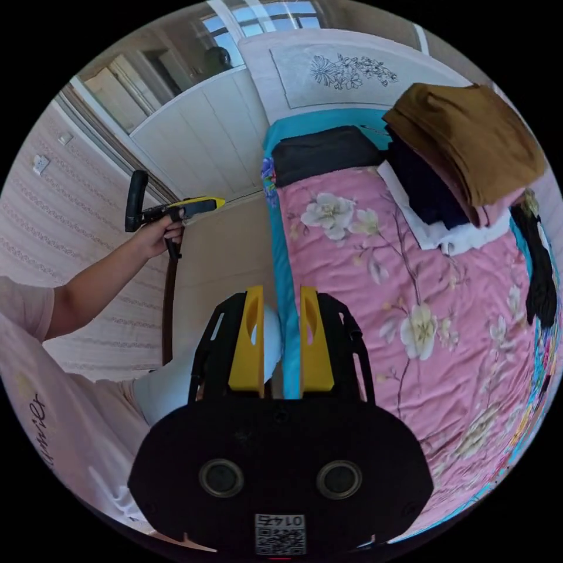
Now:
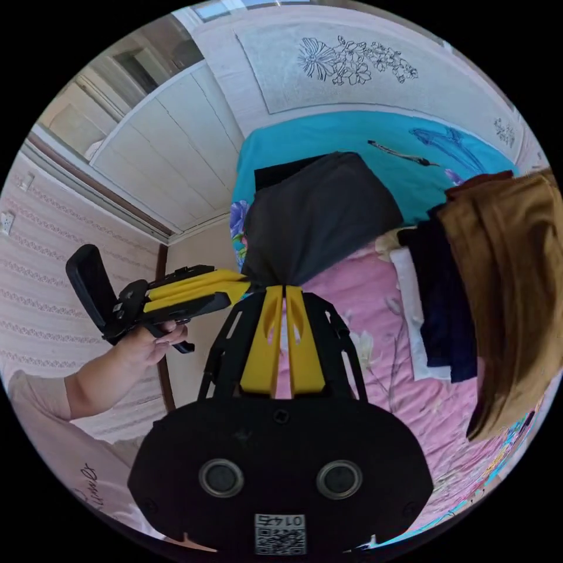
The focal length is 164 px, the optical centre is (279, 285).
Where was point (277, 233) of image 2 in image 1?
[300, 165]
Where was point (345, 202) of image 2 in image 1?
[345, 150]
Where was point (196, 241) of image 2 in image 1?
[213, 220]
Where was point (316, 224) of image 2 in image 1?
[327, 160]
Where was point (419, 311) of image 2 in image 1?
[405, 198]
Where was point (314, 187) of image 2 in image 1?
[324, 144]
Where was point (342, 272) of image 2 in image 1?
[347, 181]
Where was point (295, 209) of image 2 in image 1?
[312, 154]
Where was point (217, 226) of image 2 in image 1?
[233, 207]
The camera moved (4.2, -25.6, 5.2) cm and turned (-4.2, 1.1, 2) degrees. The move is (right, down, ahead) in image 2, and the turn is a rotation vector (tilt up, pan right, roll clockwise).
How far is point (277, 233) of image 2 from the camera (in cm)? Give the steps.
Same point in image 1: (300, 165)
Lens distortion: too large to triangulate
Depth by eye ≈ 30.1 cm
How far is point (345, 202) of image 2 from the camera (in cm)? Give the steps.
Same point in image 1: (345, 150)
Lens distortion: too large to triangulate
Depth by eye ≈ 27.1 cm
